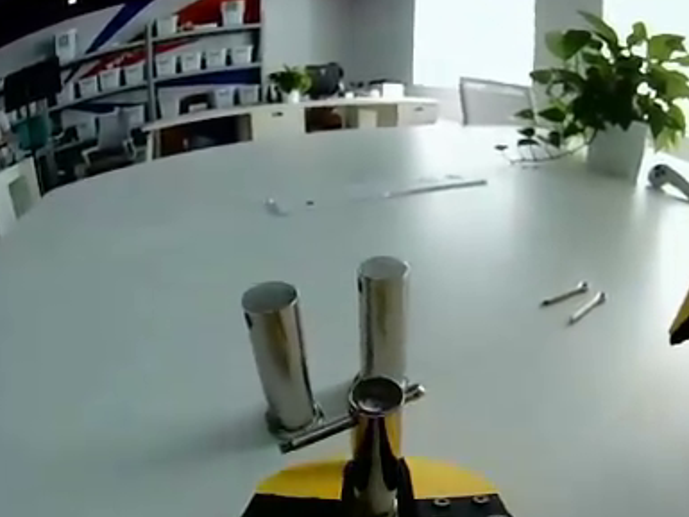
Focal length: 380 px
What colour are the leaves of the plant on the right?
The leaves are green.

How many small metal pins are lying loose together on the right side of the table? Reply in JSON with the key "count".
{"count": 2}

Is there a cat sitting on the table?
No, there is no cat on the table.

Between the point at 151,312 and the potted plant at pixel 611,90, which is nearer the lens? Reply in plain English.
The point at 151,312 is closest.

